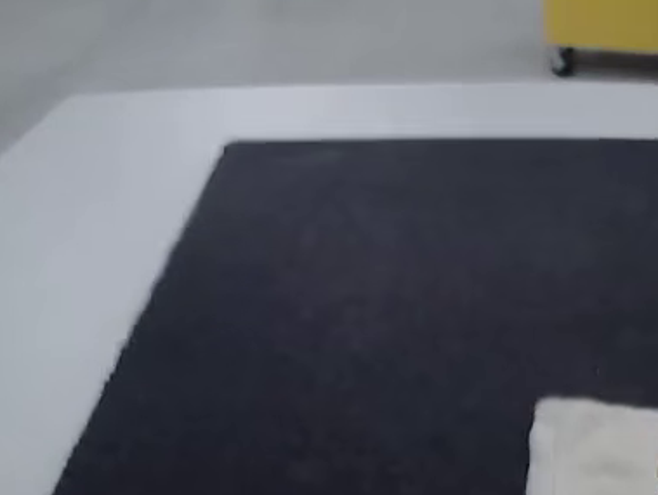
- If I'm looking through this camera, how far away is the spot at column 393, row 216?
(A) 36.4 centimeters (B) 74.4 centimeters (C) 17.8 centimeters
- B
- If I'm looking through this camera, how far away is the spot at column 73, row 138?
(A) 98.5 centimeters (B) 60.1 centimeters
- A
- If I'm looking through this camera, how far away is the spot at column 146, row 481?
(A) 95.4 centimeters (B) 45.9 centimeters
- B
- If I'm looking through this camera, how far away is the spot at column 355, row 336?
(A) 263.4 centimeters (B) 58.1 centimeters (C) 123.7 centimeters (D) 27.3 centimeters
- B
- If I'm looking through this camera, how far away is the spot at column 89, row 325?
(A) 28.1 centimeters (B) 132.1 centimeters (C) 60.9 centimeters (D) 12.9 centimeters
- C
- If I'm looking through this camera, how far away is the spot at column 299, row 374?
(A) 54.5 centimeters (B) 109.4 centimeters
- A
